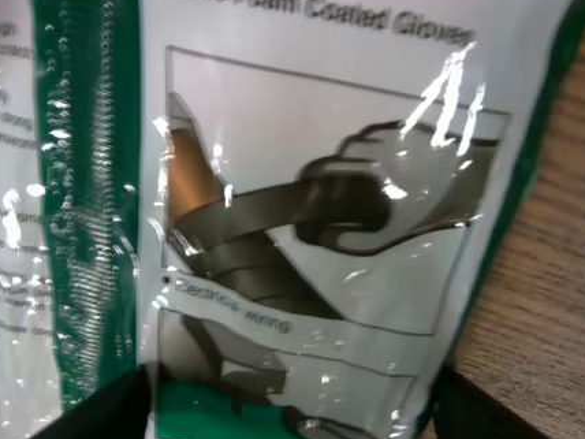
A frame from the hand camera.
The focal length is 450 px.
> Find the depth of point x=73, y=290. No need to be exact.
Estimated at 9 centimetres.
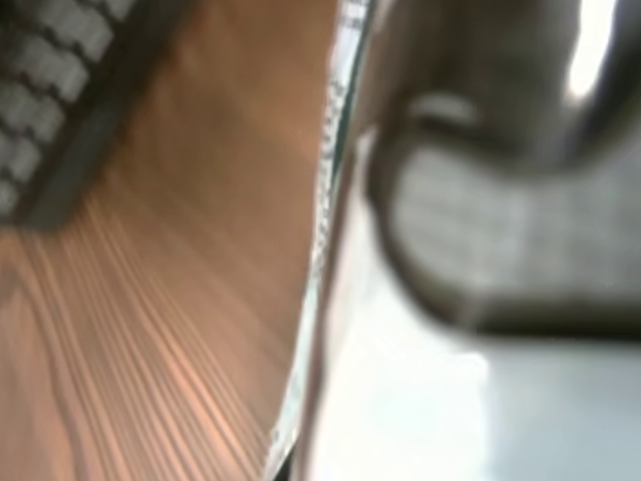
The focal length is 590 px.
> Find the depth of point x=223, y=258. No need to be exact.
Estimated at 36 centimetres.
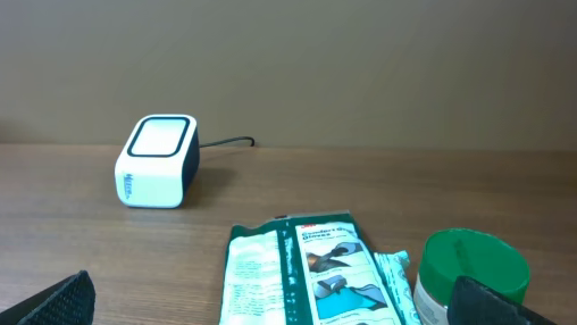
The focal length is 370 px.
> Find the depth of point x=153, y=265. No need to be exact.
Estimated at 37 centimetres.
